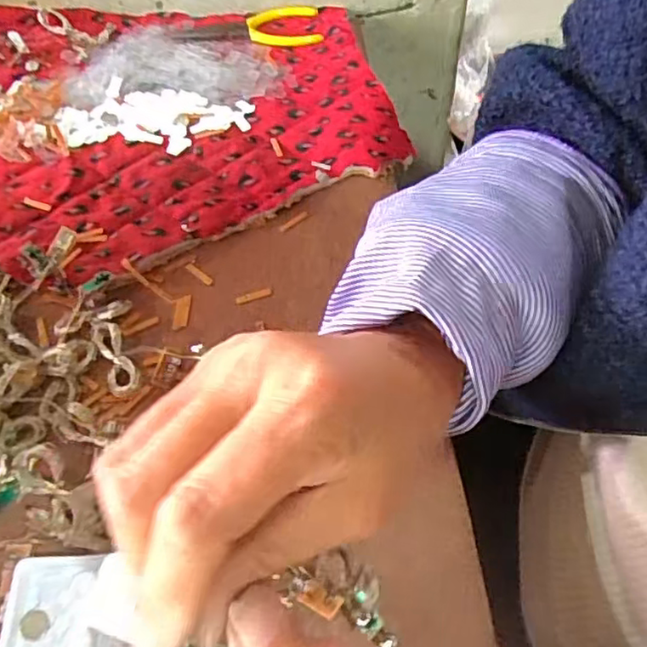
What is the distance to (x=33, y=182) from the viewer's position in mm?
436

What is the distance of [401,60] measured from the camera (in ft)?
1.975

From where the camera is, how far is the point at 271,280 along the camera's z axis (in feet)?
1.282

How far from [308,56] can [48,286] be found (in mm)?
279

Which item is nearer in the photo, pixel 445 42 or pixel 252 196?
pixel 252 196

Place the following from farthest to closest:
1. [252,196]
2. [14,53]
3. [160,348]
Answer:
1. [14,53]
2. [252,196]
3. [160,348]

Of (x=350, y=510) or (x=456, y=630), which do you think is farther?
(x=456, y=630)

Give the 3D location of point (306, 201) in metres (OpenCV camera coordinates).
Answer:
(-0.011, -0.085, 0.421)

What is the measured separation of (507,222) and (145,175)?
0.906 ft

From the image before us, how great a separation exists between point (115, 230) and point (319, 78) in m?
0.206

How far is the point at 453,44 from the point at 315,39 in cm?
16.2

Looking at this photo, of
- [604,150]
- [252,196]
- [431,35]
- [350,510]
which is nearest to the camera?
[350,510]

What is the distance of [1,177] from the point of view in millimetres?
442

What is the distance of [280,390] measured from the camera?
0.574 feet

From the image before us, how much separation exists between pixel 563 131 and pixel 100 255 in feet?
0.934

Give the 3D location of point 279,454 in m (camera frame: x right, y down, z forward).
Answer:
(-0.011, 0.034, 0.164)

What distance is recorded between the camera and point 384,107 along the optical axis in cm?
46.3

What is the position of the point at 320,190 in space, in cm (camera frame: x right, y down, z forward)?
(-0.2, -9.3, 42.4)

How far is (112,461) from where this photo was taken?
18.2 centimetres

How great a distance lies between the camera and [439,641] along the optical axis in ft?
0.924

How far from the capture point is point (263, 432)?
0.167 meters

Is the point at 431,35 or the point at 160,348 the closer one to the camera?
the point at 160,348

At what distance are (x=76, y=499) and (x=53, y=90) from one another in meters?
0.329
